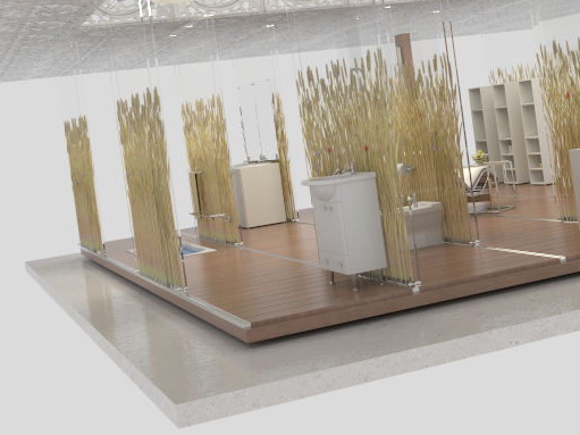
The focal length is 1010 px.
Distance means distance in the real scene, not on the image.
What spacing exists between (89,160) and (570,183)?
235 inches

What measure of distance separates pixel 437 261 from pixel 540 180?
246 inches

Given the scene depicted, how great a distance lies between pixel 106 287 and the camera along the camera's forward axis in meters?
10.8

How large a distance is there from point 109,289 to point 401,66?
380cm

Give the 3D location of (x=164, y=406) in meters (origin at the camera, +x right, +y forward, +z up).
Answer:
(-0.72, 5.94, -1.07)

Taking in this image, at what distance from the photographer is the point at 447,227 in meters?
9.14

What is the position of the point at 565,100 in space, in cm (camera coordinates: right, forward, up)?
(257, 917, 108)

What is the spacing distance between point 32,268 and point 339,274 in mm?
6622

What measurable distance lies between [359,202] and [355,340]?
48.0 inches

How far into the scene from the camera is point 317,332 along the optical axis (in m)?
6.96

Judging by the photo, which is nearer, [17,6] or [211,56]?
[17,6]

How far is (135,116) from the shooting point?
9071 millimetres

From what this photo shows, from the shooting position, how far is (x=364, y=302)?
23.0 feet

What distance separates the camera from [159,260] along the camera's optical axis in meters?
8.98

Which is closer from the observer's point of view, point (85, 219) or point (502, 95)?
point (85, 219)

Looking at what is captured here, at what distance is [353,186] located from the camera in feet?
24.1

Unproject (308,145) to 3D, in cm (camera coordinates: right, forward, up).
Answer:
(16, 862, 61)

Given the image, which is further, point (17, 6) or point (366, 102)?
point (17, 6)

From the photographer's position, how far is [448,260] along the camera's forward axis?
26.8ft

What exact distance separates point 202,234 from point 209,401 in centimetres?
710

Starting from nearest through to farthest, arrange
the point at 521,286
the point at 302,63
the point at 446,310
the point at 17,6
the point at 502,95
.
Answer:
1. the point at 446,310
2. the point at 521,286
3. the point at 302,63
4. the point at 17,6
5. the point at 502,95

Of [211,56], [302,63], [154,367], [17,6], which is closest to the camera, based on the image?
[154,367]

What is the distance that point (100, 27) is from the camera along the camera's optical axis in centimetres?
1269
